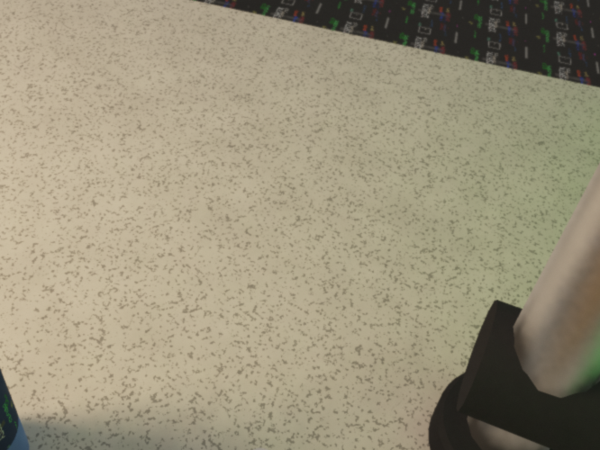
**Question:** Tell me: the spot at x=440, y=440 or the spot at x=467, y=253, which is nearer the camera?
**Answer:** spot at x=440, y=440

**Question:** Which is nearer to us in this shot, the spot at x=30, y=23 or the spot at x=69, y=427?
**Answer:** spot at x=69, y=427

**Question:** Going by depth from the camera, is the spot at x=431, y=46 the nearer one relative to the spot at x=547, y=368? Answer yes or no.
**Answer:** No

